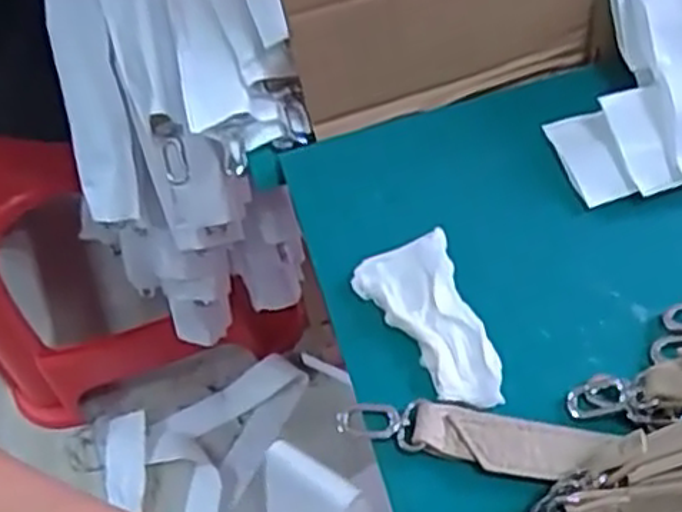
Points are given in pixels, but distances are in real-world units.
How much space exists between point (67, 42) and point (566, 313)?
0.448 metres

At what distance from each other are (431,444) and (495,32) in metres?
0.233

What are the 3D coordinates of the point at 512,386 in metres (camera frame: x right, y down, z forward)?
(0.081, 0.061, 0.404)

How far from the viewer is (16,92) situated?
0.800 meters

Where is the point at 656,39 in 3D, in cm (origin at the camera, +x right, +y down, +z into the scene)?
(16.3, -11.0, 45.7)

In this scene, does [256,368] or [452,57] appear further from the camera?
[256,368]

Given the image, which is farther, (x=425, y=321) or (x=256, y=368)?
(x=256, y=368)

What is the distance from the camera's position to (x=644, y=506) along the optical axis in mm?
336

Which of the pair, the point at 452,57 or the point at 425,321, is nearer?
the point at 425,321

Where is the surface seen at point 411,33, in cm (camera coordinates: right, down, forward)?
(3.9, -11.3, 47.9)

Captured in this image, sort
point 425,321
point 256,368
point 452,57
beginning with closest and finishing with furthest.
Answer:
1. point 425,321
2. point 452,57
3. point 256,368

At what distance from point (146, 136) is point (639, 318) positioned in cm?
34.2

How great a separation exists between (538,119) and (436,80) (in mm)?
60

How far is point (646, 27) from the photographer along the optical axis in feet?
1.501

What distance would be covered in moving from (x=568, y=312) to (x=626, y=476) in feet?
0.359

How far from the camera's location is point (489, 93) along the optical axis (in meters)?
0.505

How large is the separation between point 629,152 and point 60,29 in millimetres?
429

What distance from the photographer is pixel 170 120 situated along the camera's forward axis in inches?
22.67

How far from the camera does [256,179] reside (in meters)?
0.510

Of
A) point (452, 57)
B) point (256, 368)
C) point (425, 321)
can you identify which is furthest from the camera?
point (256, 368)

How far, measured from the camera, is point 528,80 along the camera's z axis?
0.509m

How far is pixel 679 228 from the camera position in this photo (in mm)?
442

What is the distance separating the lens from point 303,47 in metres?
0.477
